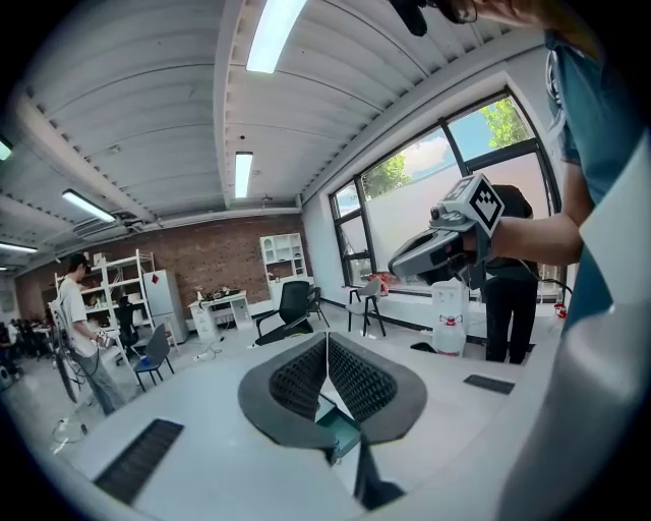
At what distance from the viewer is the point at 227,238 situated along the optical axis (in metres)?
5.028

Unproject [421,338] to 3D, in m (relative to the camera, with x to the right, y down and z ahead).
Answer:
(1.758, 1.499, 2.399)

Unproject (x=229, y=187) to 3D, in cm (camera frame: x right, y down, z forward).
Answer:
(-276.4, -199.1, 371.8)

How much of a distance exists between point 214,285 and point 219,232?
6.269 feet

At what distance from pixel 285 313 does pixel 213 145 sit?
3.565 m

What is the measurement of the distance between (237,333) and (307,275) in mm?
3466

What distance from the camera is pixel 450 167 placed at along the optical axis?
2105 millimetres

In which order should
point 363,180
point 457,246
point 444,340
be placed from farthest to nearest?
1. point 363,180
2. point 444,340
3. point 457,246

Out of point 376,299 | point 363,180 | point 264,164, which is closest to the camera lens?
point 376,299

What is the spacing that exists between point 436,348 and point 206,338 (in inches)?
223.38

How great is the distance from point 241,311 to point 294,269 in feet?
8.261

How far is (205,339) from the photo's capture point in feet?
11.850

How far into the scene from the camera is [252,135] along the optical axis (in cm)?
234.3

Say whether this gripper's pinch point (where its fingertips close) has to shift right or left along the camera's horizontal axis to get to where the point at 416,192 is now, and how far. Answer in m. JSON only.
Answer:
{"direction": "right", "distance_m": 1.878}

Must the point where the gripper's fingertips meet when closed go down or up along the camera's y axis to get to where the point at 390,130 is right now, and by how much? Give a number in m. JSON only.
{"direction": "up", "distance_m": 2.577}

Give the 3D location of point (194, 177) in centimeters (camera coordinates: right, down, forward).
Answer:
(-332.0, -202.2, 289.8)

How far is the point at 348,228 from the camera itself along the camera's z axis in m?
4.949

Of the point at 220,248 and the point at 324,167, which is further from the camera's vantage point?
the point at 220,248

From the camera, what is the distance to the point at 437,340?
1.634 metres

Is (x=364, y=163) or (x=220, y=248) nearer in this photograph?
(x=364, y=163)

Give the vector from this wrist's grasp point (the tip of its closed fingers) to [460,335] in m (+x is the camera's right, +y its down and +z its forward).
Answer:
(1.641, 0.907, 1.316)

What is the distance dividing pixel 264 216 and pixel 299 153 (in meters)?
3.187

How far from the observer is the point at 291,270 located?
19.882 ft

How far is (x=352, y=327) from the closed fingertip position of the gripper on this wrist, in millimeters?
3881

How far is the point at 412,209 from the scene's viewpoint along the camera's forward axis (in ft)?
9.837

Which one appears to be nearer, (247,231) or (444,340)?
(444,340)

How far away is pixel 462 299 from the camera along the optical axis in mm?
1664
